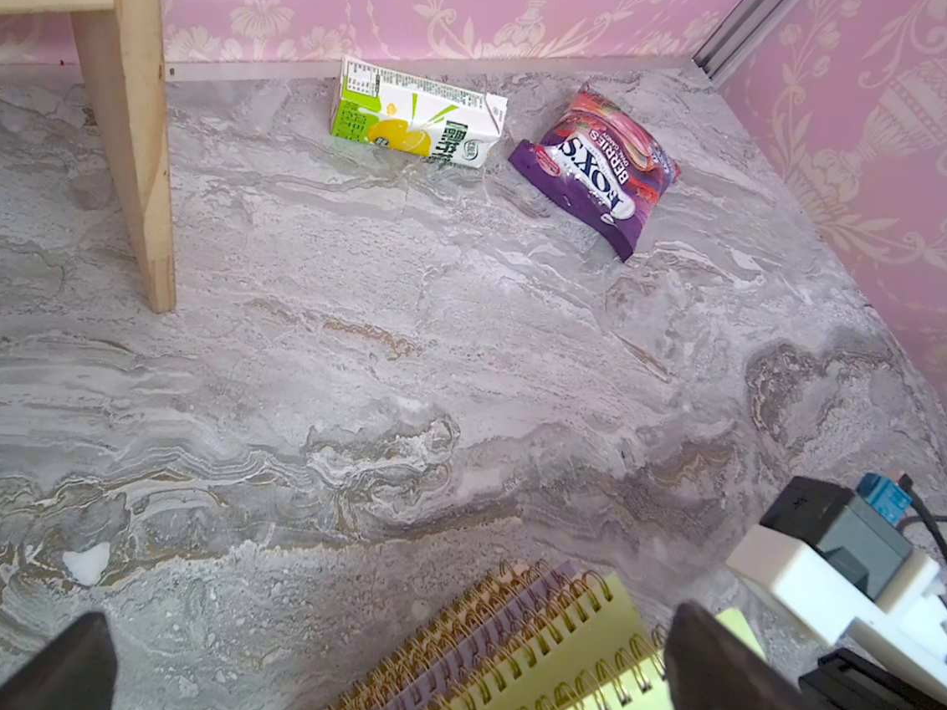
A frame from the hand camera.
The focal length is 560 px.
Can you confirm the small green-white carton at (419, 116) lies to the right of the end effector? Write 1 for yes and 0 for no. 1
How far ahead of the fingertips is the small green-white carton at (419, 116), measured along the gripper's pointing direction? Roughly 0.399 metres ahead of the tips.
